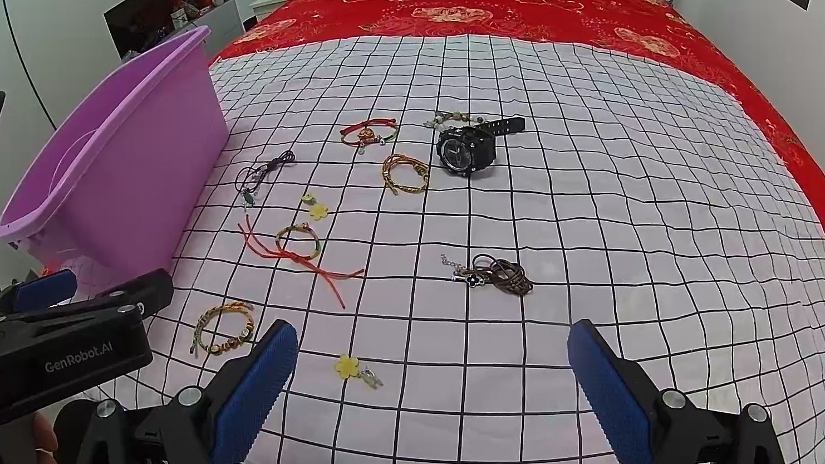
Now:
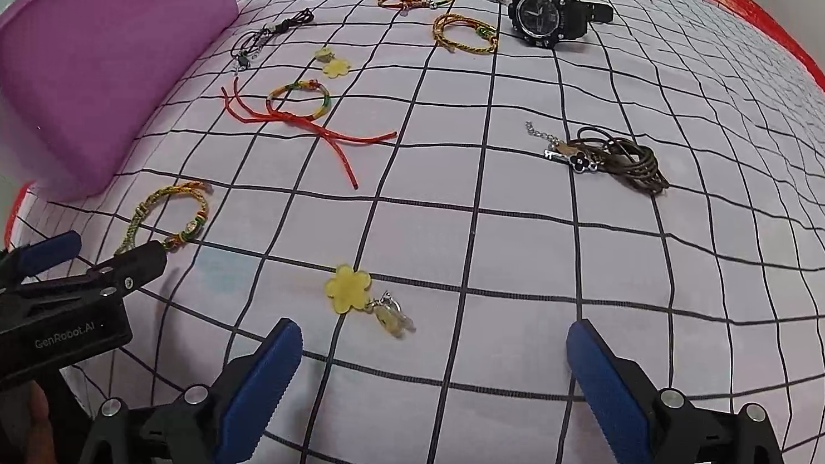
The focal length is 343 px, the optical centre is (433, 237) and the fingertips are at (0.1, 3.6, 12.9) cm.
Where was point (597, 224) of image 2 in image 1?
[480, 320]
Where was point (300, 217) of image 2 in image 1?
[313, 326]
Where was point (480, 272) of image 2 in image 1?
[413, 352]
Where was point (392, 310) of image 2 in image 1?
[370, 376]
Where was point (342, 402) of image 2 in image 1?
[348, 421]
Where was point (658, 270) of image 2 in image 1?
[517, 344]
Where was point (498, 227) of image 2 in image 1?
[423, 327]
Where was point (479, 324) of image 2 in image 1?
[414, 379]
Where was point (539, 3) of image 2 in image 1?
[457, 145]
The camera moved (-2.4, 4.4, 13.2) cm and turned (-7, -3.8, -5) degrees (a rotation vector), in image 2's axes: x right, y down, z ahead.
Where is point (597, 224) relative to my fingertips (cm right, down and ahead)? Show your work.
In image 1: (480, 320)
Lens distortion: too large to triangulate
Estimated depth: about 14.7 cm
Right of the camera: about 7.6 cm
Down from the camera: about -0.6 cm
Offset = (right, down, depth) - fingertips = (7.6, -0.6, 14.7) - (0.1, 3.6, 12.9) = (7.5, -4.2, 1.8) cm
Between the fingers? no
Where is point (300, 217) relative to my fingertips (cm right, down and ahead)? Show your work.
In image 1: (313, 326)
Lens distortion: too large to triangulate
Estimated depth: about 15.9 cm
Right of the camera: about -6.5 cm
Down from the camera: about -1.0 cm
Offset = (right, down, depth) - fingertips = (-6.5, -1.0, 15.9) - (0.1, 3.6, 12.9) = (-6.6, -4.6, 3.0) cm
Between the fingers? no
